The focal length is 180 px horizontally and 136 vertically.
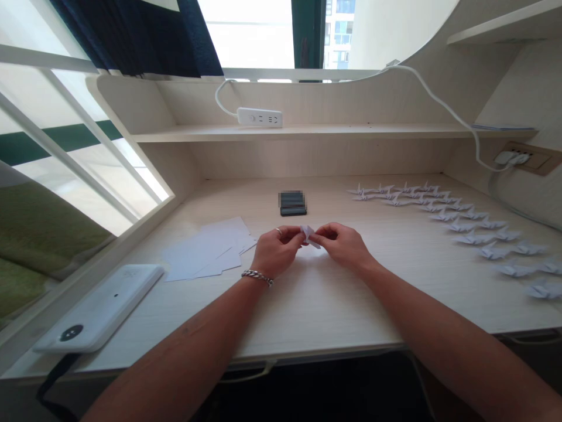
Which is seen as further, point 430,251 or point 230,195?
point 230,195

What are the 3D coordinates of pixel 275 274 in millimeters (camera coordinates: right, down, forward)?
(-7, 131, 286)

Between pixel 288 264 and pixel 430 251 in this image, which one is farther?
pixel 430 251

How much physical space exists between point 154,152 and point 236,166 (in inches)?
10.39

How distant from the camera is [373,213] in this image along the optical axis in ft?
1.534

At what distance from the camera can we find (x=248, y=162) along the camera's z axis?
2.337 feet

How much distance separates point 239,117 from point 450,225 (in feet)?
2.095

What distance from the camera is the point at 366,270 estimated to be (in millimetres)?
252

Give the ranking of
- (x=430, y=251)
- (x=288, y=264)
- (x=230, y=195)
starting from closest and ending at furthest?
(x=288, y=264), (x=430, y=251), (x=230, y=195)

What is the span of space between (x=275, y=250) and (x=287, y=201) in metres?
0.294

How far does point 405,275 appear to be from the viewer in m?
0.299

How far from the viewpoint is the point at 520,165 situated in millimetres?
405

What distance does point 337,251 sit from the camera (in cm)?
29.1

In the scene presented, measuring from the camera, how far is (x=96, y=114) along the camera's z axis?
1.734 ft

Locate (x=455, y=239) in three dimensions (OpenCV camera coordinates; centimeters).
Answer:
(38.7, 8.4, 35.0)

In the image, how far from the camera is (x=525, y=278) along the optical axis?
25.0 centimetres

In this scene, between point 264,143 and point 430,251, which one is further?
point 264,143

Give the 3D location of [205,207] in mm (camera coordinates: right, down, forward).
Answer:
(-213, -13, 586)

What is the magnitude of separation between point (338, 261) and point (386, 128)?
0.512m

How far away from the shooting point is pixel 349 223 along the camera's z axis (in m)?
0.442

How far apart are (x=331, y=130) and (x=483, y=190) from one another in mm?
582

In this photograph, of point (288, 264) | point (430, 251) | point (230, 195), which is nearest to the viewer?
point (288, 264)

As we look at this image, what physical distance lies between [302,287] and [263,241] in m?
0.138
